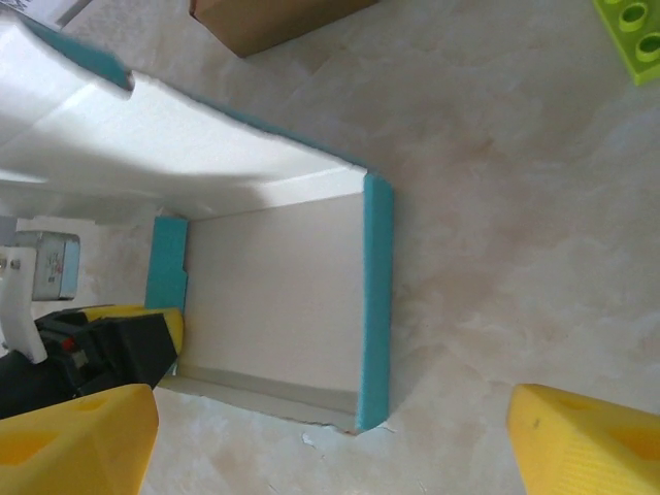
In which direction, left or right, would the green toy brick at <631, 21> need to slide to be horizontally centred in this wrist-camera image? Left.
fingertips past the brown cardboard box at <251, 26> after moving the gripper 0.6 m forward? Yes.
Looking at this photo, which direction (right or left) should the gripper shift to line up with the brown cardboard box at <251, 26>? Left.
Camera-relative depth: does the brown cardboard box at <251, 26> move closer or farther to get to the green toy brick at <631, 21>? Closer.
